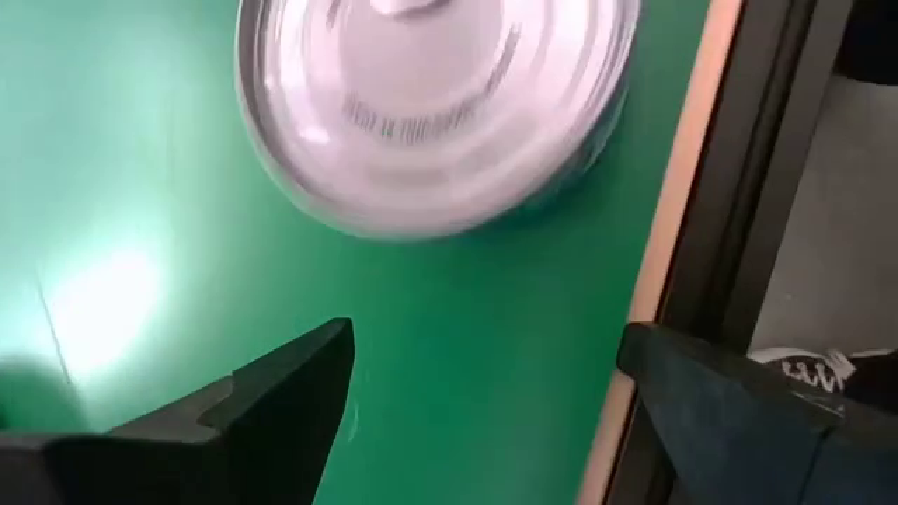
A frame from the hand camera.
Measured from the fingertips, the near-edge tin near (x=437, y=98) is 5.7 centimetres away.
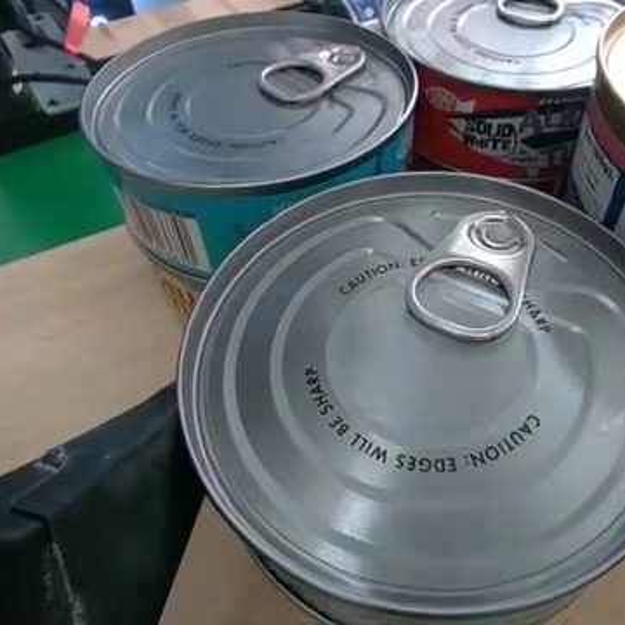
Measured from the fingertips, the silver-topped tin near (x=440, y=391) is 2.6 centimetres away.
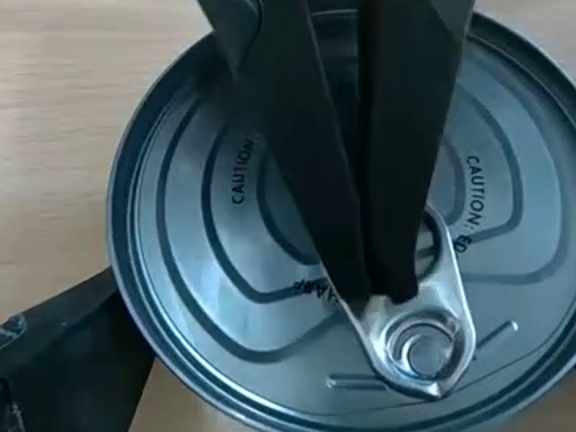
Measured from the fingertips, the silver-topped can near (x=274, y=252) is 2.8 centimetres away.
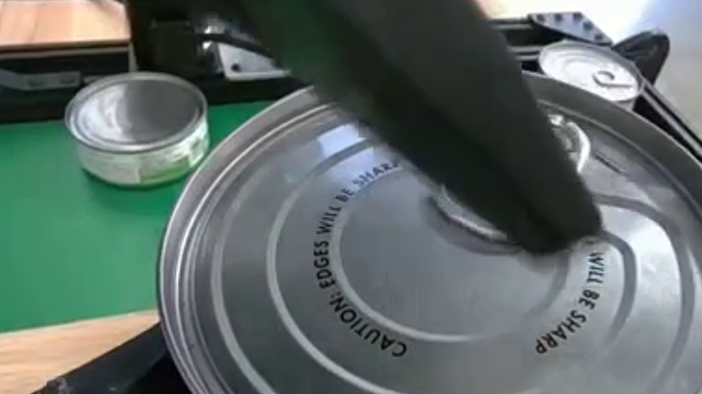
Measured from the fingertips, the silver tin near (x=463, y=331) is 3.2 centimetres away.
